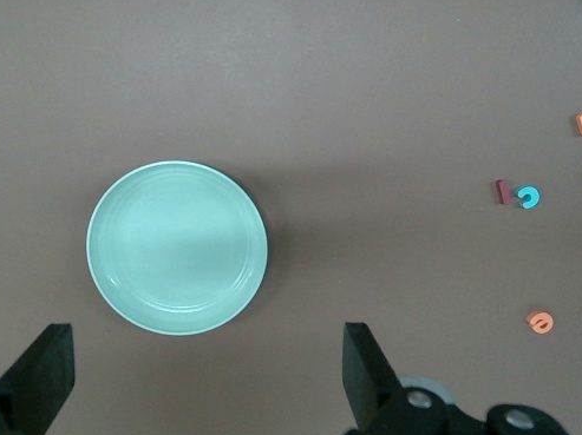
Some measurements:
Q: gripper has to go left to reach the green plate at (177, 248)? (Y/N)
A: Y.
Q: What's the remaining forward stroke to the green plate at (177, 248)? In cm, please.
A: 34.9
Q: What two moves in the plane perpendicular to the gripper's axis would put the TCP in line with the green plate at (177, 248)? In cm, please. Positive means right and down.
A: -5.9, 6.7
